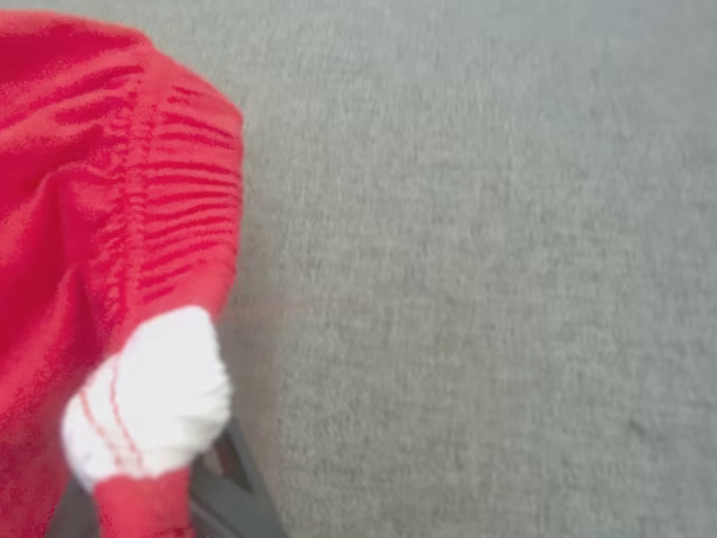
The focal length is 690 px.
Q1. Compared with the point at 267,288, is the point at 341,90 closer to the camera?
A1. no

